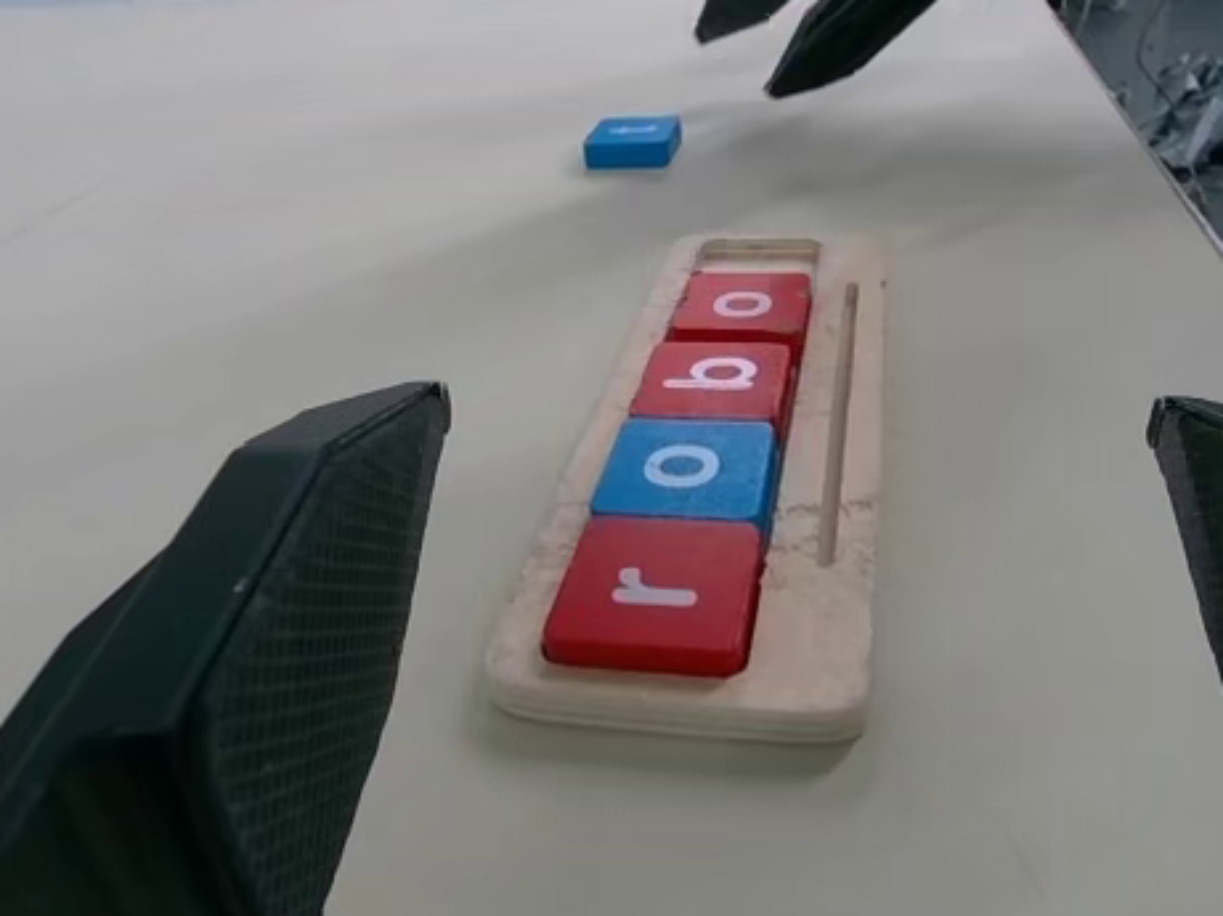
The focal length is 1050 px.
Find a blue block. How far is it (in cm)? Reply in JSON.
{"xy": [669, 468], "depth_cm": 18.8}
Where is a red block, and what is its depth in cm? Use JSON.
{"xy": [659, 593], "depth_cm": 16.1}
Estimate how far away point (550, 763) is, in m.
0.149
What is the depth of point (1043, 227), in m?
0.300
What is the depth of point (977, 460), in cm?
20.3
